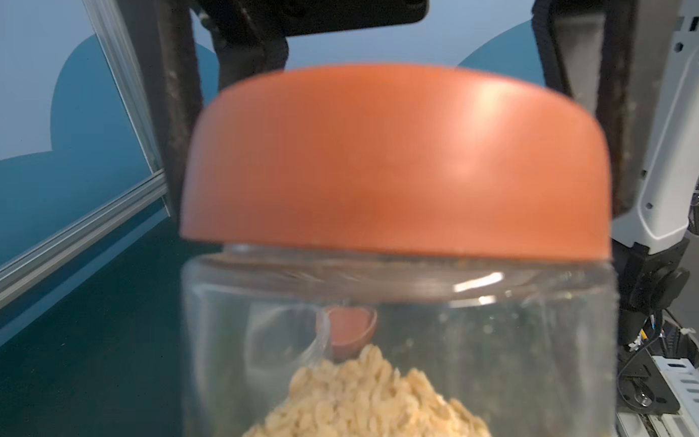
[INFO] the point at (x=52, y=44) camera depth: 532 millimetres
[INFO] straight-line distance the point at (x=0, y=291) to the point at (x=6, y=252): 55 millimetres
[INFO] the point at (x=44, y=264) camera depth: 511 millimetres
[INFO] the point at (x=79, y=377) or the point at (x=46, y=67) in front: The point at (x=79, y=377)
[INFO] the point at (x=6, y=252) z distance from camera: 495 millimetres
